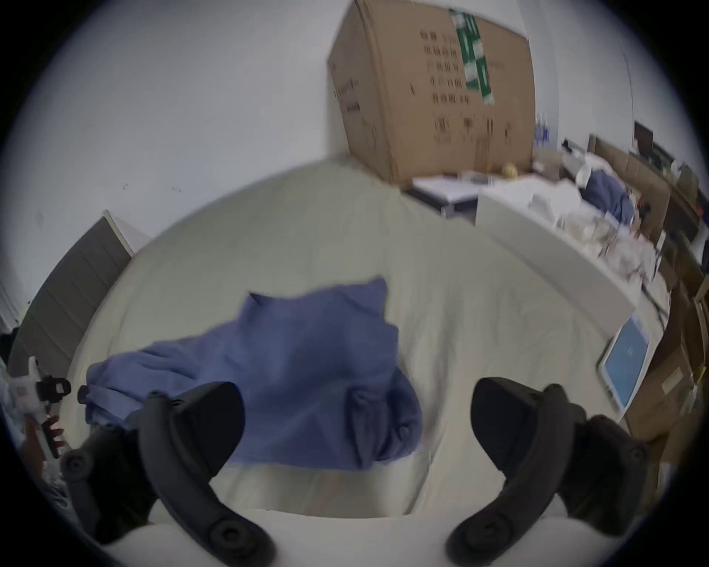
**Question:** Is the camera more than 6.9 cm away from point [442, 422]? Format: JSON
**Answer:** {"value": true}

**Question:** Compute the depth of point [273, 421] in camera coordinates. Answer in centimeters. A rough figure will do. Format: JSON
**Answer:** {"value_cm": 16}

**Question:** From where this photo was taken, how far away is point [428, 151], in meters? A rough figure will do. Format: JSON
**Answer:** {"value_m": 0.44}

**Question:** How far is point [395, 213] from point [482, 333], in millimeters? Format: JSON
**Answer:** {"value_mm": 260}

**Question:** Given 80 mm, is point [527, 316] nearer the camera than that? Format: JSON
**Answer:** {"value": false}

